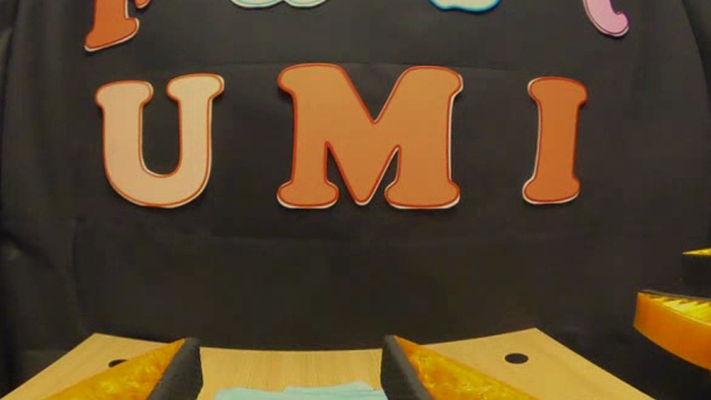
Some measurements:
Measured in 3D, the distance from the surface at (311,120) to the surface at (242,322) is 53.6 centimeters.
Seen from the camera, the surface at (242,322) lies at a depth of 83.0 centimeters.
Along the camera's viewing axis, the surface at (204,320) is 82.0 centimeters out.
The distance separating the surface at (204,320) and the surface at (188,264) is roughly 16.6 centimeters.
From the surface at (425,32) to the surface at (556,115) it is 35.0 centimeters.
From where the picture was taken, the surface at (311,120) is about 74.1 centimeters away.
